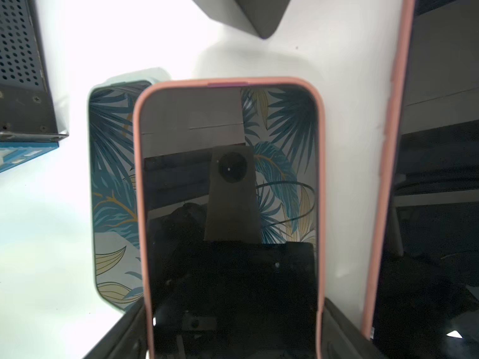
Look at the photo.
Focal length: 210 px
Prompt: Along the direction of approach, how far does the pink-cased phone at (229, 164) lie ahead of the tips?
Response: Around 1.7 centimeters

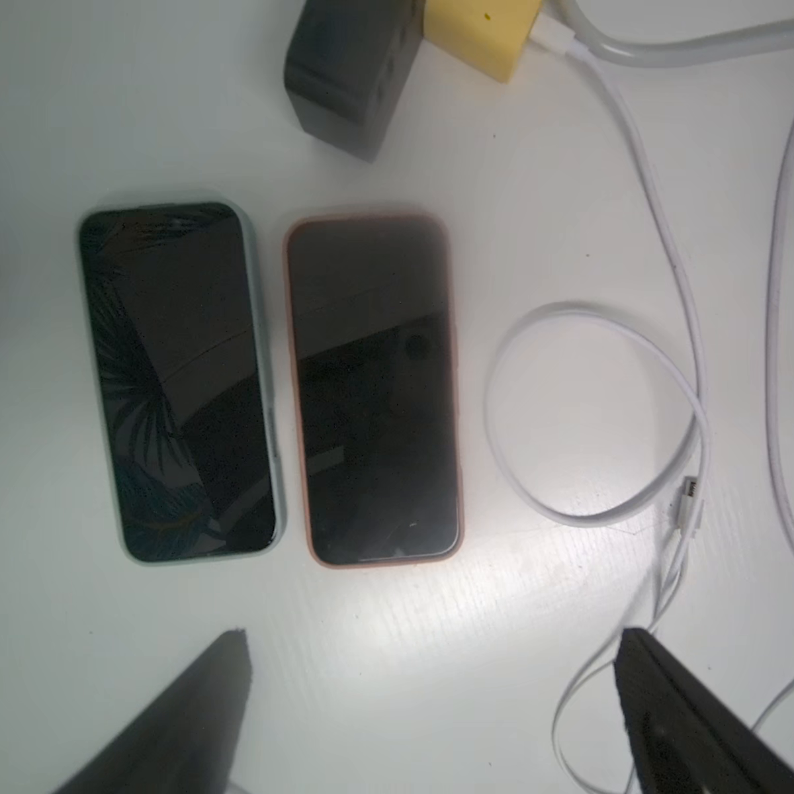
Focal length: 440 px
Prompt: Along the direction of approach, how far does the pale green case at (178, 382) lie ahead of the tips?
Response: Around 11.4 centimeters

